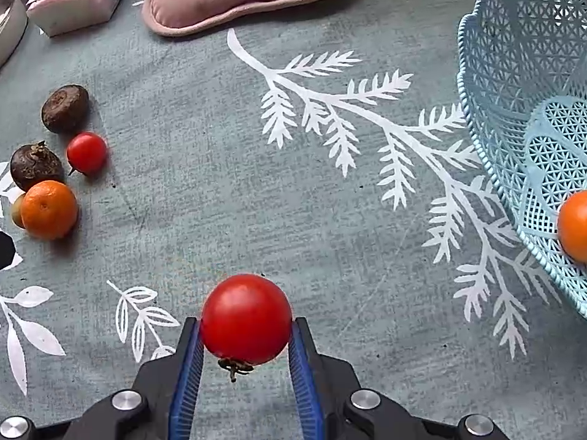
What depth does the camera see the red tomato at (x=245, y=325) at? about 109 mm
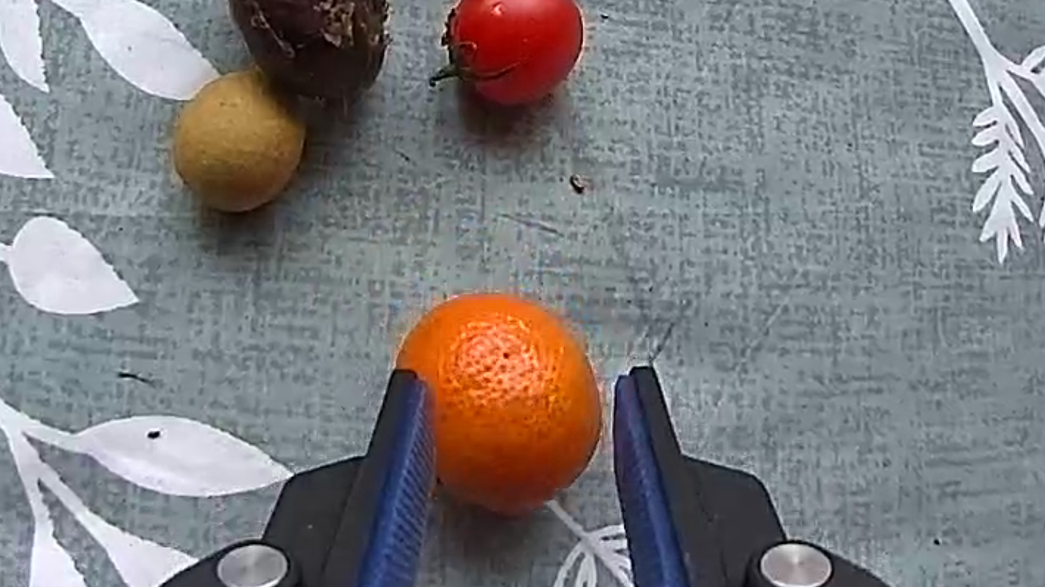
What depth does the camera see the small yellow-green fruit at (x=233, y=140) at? about 161 mm
